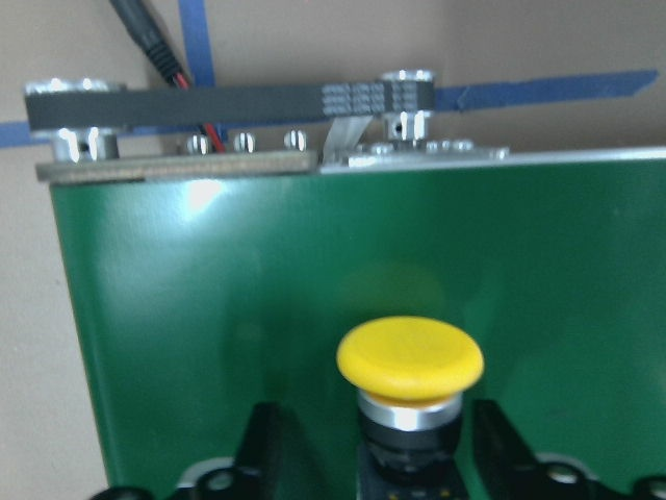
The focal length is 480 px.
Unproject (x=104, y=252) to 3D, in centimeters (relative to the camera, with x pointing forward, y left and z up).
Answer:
(14.0, 6.7, 0.0)

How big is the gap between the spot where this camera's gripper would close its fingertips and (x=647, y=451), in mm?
93

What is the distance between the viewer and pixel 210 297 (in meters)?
0.14

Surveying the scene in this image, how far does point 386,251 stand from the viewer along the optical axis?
14.2cm

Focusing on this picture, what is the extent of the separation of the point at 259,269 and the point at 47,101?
7.3 cm

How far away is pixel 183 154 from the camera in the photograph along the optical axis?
0.14 metres

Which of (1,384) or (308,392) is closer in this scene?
(308,392)

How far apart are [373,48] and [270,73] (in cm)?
4.3

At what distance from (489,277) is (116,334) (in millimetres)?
114

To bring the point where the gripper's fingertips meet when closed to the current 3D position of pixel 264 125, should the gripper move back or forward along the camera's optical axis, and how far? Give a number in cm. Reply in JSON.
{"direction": "forward", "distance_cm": 4.4}

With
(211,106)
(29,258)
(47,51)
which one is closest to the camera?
(211,106)

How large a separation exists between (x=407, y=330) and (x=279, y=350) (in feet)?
0.13

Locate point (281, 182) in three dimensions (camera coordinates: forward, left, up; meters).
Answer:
(0.136, 0.015, 0.019)

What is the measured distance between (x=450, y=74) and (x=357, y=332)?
12.1 centimetres

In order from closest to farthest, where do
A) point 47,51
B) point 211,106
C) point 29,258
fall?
point 211,106, point 47,51, point 29,258

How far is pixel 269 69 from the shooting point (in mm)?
197

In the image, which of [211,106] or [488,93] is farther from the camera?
[488,93]

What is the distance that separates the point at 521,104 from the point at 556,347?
0.350 ft

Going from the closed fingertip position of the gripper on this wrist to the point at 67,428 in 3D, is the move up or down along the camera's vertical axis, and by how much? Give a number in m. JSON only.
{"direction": "down", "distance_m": 0.030}

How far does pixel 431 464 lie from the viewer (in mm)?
126

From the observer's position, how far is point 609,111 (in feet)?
0.68

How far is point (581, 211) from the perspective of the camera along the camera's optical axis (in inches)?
5.52

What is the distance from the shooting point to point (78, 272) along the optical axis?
0.14 meters

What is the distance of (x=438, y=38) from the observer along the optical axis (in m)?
0.20

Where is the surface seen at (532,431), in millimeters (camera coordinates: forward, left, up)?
(158, -64, -59)

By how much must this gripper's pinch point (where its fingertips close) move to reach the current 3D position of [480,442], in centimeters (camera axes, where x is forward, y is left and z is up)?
(-1.8, -3.0, 0.1)
